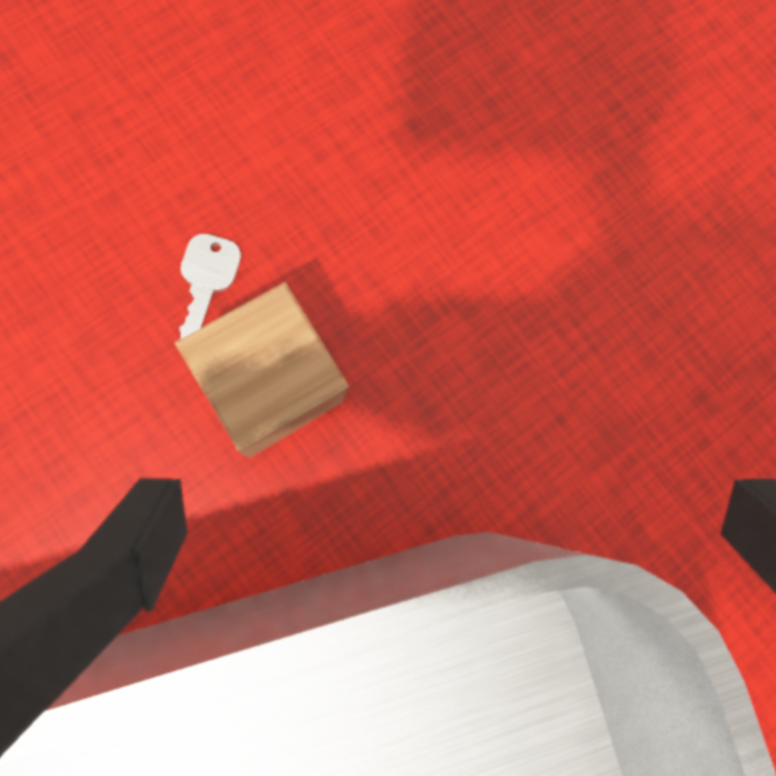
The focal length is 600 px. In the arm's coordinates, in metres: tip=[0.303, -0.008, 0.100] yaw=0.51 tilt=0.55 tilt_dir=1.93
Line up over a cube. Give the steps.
Cube: pixel (264, 371)
Spot straight below the gripper: (387, 498)
Offset right in the image ~ -0.041 m
Offset up in the image ~ 0.037 m
Image right, in the arm's axes = (cos(yaw), sin(yaw)) = (cos(0.51), sin(0.51)) = (0.873, 0.488)
Image up, in the arm's axes = (-sin(yaw), cos(yaw)) = (-0.488, 0.873)
Move = offset right * image right + offset up * image up = -0.041 * (0.873, 0.488) + 0.037 * (-0.488, 0.873) = (-0.054, 0.012) m
Goal = tip + move = (0.303, -0.008) + (-0.054, 0.012) = (0.249, 0.004) m
Distance to move = sqrt((-0.054)**2 + 0.012**2) = 0.055 m
Lined up to begin with (within 0.02 m)? 0.055 >= 0.02, so no
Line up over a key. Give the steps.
Key: pixel (207, 275)
Spot straight below the gripper: (387, 498)
Offset right in the image ~ -0.064 m
Offset up in the image ~ 0.077 m
Image right, in the arm's axes = (cos(yaw), sin(yaw)) = (cos(0.51), sin(0.51)) = (0.873, 0.488)
Image up, in the arm's axes = (-sin(yaw), cos(yaw)) = (-0.488, 0.873)
Move = offset right * image right + offset up * image up = -0.064 * (0.873, 0.488) + 0.077 * (-0.488, 0.873) = (-0.093, 0.036) m
Goal = tip + move = (0.303, -0.008) + (-0.093, 0.036) = (0.210, 0.028) m
Distance to move = sqrt((-0.093)**2 + 0.036**2) = 0.100 m
Lined up to begin with (within 0.02 m)? 0.100 >= 0.02, so no
